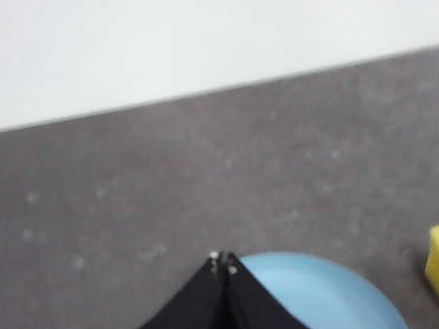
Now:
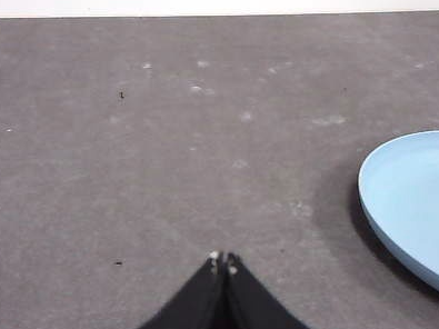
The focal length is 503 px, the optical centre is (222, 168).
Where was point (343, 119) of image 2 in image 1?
[166, 247]
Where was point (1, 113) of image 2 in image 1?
out of view
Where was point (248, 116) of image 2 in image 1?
[80, 262]
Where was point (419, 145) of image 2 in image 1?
hidden
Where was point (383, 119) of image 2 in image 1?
[199, 238]
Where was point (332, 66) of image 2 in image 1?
[155, 176]
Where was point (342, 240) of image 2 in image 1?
out of view
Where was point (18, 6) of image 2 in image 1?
out of view
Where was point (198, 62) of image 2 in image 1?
[28, 196]
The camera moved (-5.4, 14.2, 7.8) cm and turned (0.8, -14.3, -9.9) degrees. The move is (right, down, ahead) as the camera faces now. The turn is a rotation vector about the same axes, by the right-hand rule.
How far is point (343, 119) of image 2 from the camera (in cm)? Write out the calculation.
Same point in image 1: (166, 247)
Lens distortion: small
Corrected for the turn = (166, 247) rotated by (-0.8, 14.3, 9.9) degrees = (278, 254)
Disparity in y = 254 - 119 = 135 px
Pixels from centre = 254 - 168 = 86 px
Depth = (focal length · move down - pixels from centre · move ahead) / disparity = (503 · 14.2 - 86 · 7.8) / 135 = (7142.6 - 670.8) / 135 = 6471.8 / 135 = 47.9 cm
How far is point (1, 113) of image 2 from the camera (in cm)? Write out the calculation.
Same point in image 1: out of view, so can't triangulate
Estimated depth ≈ 46.6 cm
